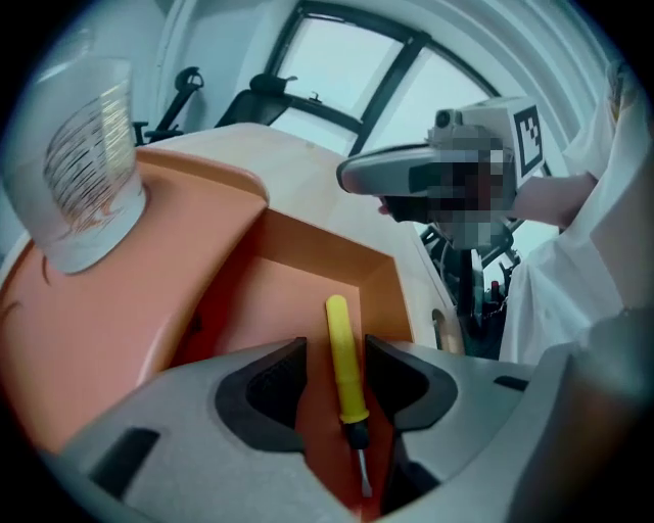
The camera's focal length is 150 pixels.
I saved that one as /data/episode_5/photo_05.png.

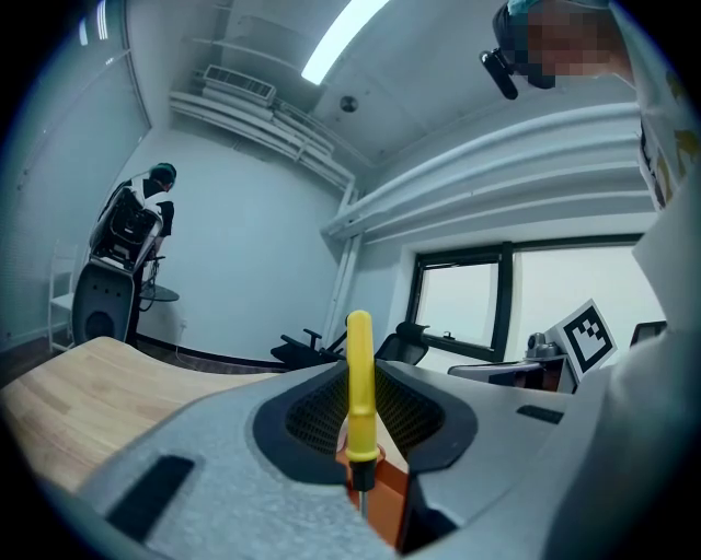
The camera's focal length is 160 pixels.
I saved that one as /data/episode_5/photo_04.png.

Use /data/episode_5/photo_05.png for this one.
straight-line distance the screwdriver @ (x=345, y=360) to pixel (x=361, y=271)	82 millimeters
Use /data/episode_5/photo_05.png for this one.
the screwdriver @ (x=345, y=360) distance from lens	104 millimeters
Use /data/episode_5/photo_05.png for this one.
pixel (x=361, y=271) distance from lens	151 millimeters
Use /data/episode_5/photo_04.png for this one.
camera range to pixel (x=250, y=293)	1734 millimeters
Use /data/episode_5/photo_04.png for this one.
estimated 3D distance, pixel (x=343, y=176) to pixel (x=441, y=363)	2475 millimeters
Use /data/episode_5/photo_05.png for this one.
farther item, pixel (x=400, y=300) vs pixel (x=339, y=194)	Pixel (x=339, y=194)
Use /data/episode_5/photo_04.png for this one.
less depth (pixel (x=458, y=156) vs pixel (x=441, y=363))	Pixel (x=458, y=156)
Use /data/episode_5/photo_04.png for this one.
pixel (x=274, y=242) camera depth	1896 millimeters
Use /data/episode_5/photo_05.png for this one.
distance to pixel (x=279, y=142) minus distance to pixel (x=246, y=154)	140 millimeters
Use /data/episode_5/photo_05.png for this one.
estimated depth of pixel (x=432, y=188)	96 millimeters
